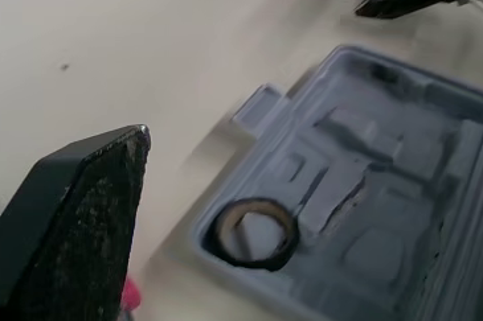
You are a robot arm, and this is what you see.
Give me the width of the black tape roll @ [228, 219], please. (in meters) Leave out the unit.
0.044
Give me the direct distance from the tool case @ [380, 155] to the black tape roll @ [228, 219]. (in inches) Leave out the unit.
3.8
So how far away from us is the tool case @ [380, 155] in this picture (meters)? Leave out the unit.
0.307
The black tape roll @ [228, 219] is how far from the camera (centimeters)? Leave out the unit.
26.6
